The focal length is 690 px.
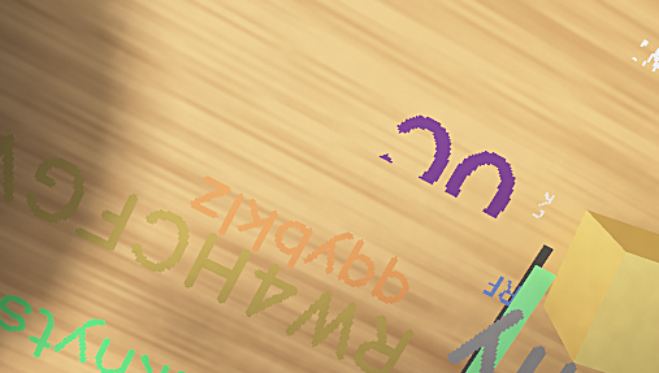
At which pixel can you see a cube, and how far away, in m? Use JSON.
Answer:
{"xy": [632, 302], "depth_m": 0.106}

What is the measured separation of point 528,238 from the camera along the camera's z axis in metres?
0.13

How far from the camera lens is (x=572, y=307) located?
117 mm

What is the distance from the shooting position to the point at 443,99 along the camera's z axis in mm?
119

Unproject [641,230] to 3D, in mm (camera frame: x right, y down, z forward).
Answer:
(57, 8, 122)

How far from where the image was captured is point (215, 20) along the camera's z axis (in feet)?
0.39

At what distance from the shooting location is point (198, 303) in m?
0.13

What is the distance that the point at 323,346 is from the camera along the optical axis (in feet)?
0.44

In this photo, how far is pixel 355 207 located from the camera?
126mm

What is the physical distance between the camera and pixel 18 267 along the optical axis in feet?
0.44

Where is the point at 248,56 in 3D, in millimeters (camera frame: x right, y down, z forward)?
(-14, -22, 119)
